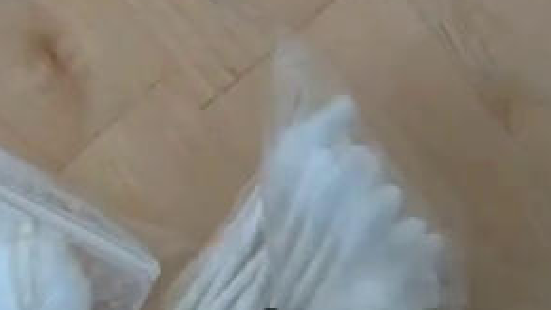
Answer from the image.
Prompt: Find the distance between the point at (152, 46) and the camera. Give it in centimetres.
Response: 14.4 centimetres

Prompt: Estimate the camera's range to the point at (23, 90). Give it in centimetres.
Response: 15.5 centimetres

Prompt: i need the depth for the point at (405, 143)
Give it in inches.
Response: 4.8 inches

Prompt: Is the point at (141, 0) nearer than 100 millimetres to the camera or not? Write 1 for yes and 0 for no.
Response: 0

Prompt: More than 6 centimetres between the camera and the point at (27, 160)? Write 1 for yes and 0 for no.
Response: 1

